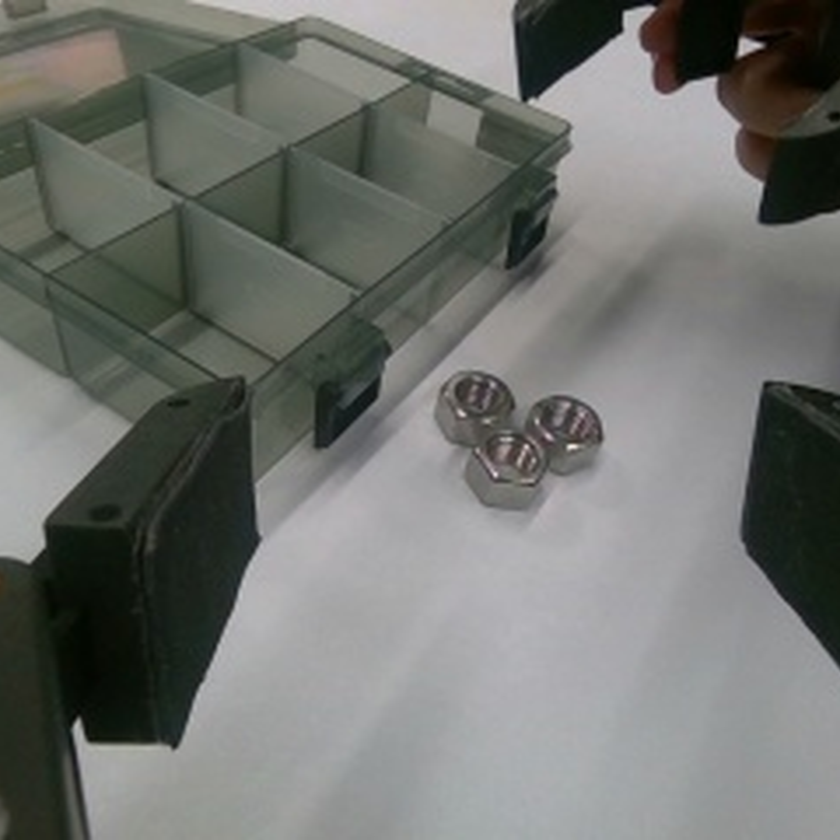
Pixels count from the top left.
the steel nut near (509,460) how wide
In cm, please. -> 2.1 cm.
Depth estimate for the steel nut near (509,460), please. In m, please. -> 0.212 m.
